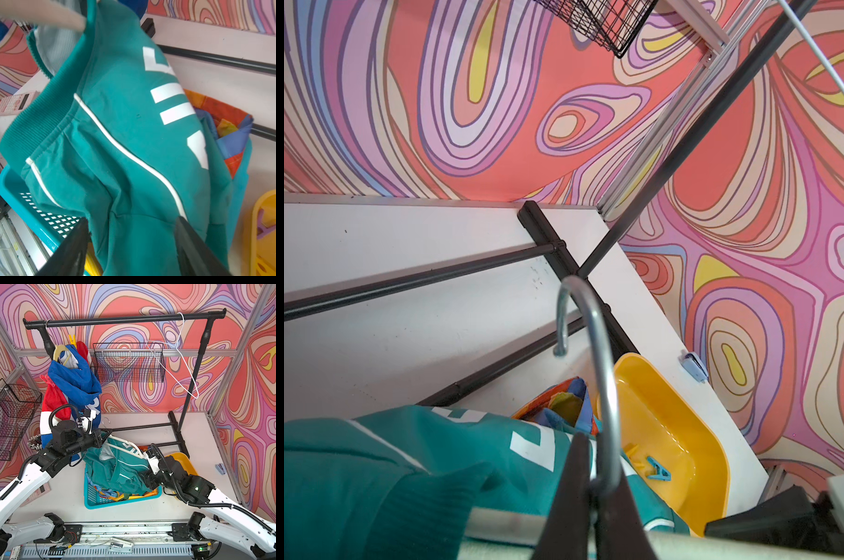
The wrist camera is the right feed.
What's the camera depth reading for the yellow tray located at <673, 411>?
53.5 cm

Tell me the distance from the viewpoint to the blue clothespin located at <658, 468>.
49.0 cm

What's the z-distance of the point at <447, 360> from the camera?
44.0 cm

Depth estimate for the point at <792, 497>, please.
23.2 cm

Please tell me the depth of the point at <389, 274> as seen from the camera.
47.1 cm

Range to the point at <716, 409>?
64.8 cm

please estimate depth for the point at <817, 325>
56.7 cm

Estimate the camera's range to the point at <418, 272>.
49.4 cm

